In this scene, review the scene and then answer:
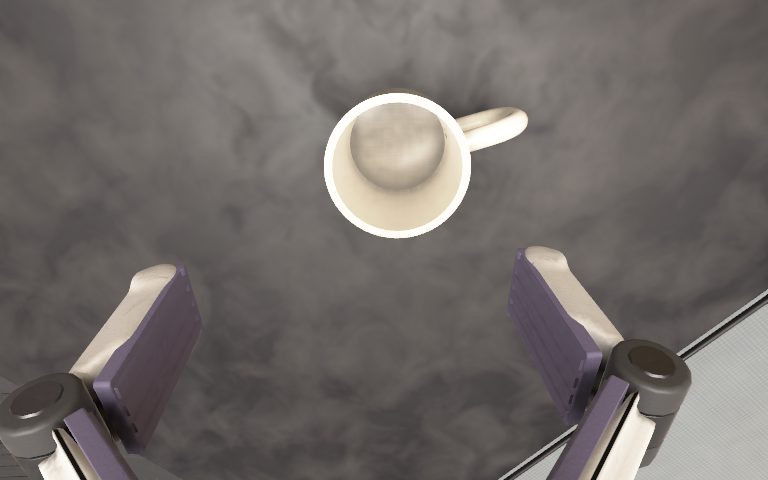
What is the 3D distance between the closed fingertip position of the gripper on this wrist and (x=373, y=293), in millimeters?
194

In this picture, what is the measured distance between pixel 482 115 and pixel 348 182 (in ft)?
0.284

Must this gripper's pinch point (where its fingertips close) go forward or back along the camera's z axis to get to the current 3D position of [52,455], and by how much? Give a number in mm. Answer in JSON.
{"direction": "back", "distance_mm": 53}

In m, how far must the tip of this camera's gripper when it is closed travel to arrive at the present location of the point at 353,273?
0.187

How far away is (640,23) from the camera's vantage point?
0.833 ft

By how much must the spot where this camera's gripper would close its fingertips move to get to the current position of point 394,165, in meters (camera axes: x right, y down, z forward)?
(0.016, -0.063, 0.149)

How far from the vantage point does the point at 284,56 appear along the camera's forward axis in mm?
266

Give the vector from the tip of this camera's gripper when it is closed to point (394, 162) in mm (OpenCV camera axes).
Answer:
(16, -65, 148)

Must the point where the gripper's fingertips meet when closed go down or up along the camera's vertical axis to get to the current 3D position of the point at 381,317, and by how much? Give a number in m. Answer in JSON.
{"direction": "down", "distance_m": 0.045}

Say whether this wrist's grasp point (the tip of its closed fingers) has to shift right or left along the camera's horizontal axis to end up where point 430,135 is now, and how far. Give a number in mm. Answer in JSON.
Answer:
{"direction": "right", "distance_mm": 38}

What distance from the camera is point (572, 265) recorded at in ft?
1.031

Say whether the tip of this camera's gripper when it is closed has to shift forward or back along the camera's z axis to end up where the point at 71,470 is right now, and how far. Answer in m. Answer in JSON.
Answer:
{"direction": "back", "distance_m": 0.058}

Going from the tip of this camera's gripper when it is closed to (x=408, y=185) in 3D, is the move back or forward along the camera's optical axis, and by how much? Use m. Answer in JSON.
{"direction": "forward", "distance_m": 0.154}

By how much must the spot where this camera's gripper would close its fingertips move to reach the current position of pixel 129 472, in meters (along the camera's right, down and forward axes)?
(-0.035, 0.025, -0.061)

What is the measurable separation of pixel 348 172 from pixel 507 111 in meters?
0.095

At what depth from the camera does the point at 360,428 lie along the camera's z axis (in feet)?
1.245

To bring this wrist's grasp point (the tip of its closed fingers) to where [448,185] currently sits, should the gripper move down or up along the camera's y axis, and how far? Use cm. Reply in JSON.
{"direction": "up", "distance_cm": 4.4}

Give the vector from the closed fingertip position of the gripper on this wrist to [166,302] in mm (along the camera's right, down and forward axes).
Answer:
(-48, 2, -21)

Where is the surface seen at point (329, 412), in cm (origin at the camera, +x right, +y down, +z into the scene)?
(-4.6, 14.7, 37.4)

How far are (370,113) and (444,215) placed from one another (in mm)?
91
